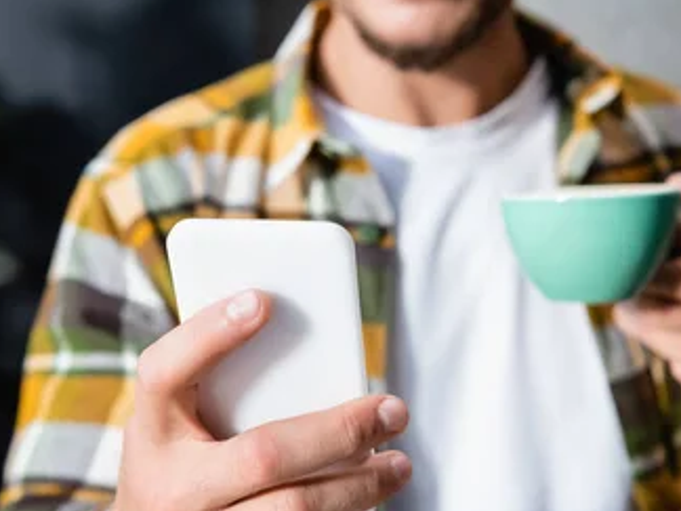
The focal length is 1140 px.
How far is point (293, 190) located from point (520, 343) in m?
0.26

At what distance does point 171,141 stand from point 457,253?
0.29 metres

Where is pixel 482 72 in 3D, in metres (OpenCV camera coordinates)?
(0.15, -0.19, 1.18)

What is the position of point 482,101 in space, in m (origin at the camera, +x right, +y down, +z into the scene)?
(0.15, -0.16, 1.19)

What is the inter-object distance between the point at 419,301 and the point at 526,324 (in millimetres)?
109

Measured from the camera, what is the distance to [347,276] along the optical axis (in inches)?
21.4

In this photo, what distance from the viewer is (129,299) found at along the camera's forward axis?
1.04 metres

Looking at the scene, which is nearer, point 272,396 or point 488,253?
point 272,396

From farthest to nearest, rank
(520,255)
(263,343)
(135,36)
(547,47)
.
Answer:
(135,36) → (547,47) → (520,255) → (263,343)

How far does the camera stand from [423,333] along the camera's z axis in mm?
1073

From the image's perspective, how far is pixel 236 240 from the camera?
53 centimetres

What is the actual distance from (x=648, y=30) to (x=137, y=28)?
0.79 meters

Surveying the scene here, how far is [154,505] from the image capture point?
0.59 metres

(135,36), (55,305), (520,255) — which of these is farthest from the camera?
(135,36)

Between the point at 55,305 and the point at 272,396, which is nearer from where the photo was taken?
the point at 272,396

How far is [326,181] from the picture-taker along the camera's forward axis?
1.09 metres

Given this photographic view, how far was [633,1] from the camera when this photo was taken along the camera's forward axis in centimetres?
179

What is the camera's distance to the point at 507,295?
1093mm

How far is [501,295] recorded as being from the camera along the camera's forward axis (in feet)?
3.59

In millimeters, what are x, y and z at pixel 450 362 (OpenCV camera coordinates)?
(104, 101, 1068)

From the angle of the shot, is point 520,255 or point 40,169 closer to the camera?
point 520,255

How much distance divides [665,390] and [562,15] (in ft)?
2.72

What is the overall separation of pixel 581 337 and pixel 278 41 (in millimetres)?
833
